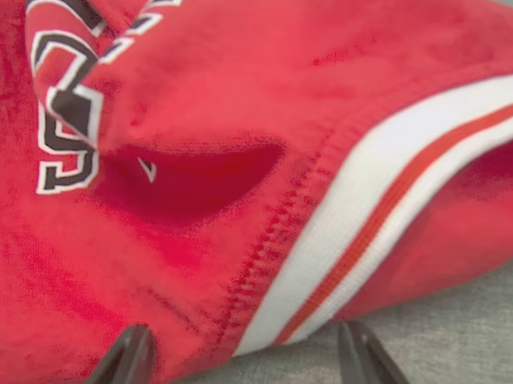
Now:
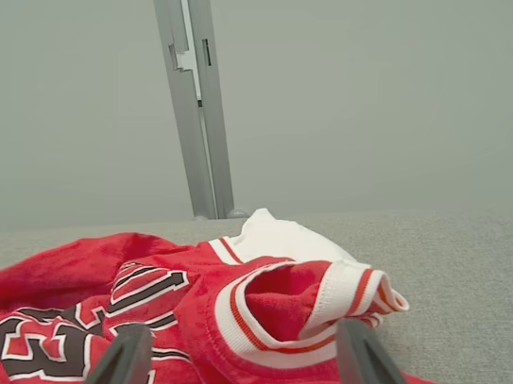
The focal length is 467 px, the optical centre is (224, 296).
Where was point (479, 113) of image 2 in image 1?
out of view
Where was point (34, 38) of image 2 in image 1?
out of view
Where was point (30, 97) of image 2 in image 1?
out of view
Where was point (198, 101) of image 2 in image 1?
out of view
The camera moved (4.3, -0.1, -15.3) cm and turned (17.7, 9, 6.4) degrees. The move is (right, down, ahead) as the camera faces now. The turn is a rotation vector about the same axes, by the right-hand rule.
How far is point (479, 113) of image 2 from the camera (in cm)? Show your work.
Match in image 1: out of view, so can't triangulate
Depth by eye ~ 66.6 cm
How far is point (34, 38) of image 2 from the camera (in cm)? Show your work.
Match in image 1: out of view, so can't triangulate
Depth by eye ~ 68.3 cm
